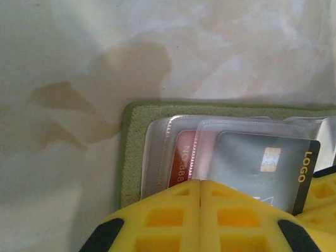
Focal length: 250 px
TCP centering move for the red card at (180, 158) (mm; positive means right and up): (-7, 17)
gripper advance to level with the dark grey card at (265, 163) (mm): 13
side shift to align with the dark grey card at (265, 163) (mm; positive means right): 27
